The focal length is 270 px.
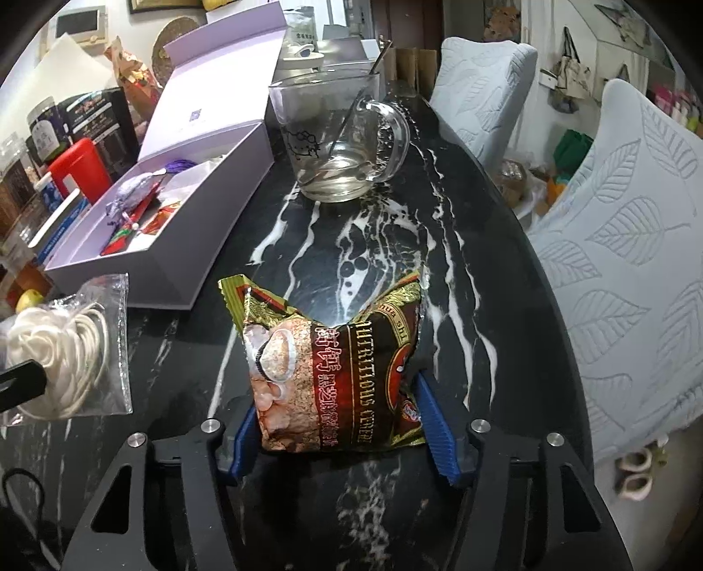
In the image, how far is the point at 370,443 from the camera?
3.80 inches

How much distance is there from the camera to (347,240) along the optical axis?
0.194m

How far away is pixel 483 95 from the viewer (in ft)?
1.301

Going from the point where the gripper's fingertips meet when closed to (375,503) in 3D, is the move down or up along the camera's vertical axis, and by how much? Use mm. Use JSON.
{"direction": "down", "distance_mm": 53}

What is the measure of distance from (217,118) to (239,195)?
0.494 feet

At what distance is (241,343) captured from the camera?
150 mm

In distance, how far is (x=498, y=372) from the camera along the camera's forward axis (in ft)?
0.408

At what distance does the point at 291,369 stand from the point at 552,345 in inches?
5.93

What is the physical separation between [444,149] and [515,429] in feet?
1.051

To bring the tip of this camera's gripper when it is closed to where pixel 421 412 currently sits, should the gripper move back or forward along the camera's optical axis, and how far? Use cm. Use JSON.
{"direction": "back", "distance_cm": 3.0}

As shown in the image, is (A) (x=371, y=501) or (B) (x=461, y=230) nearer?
(A) (x=371, y=501)

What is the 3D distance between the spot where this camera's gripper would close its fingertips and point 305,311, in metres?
0.049

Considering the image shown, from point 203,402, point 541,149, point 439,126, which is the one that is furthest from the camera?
point 541,149

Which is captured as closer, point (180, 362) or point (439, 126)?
point (180, 362)

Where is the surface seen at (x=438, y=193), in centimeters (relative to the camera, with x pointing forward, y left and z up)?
(22.5, -8.5, 9.7)

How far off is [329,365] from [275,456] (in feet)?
0.212

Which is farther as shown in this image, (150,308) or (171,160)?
(171,160)

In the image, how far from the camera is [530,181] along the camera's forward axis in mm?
1241

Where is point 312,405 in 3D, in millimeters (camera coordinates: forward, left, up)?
(87, 11, -36)

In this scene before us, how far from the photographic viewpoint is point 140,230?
0.246m

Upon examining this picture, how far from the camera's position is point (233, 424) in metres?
0.078

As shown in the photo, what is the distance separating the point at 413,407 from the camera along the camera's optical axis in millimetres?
104

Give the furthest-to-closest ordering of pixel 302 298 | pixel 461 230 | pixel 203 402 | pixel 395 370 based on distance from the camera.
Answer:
1. pixel 461 230
2. pixel 302 298
3. pixel 203 402
4. pixel 395 370

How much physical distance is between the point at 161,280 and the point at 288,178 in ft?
0.587

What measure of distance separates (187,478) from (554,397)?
0.168 meters

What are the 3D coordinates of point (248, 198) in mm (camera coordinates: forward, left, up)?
(243, 97, 100)

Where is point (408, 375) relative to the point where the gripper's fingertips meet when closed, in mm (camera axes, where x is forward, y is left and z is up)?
(0, -30, -2)
